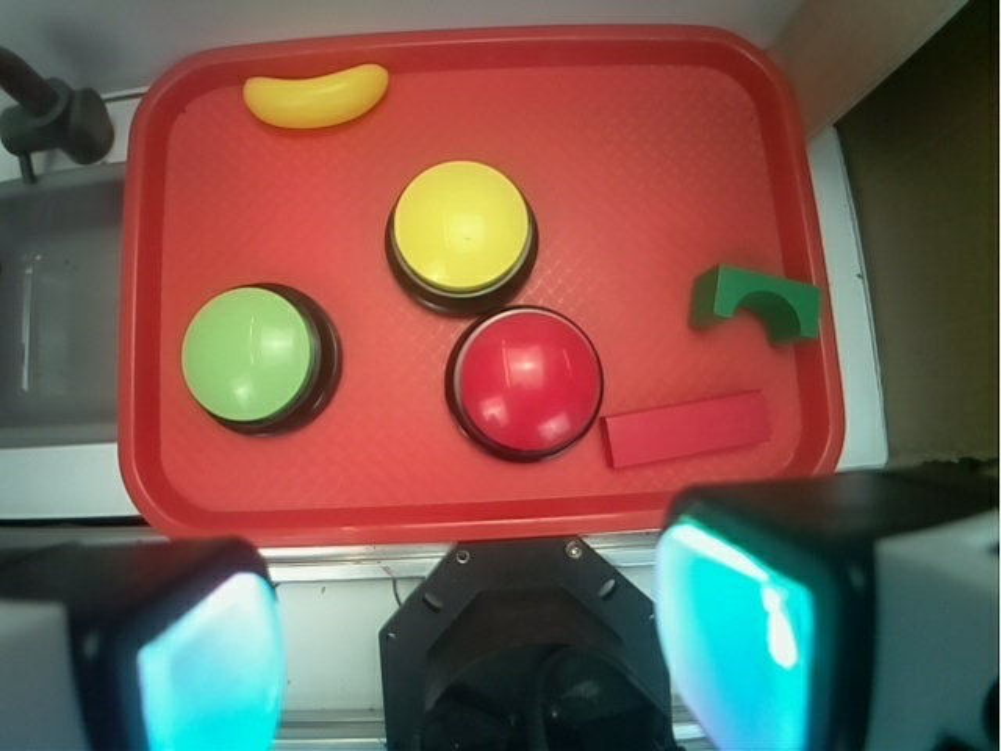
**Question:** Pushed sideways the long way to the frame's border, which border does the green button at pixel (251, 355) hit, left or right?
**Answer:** right

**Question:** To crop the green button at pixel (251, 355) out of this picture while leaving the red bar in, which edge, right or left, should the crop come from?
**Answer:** left

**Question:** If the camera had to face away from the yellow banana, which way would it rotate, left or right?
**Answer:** right

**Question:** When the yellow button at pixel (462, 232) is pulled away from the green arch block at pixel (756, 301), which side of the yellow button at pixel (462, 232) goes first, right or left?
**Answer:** left

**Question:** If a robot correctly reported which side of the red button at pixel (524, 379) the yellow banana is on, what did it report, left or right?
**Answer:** left

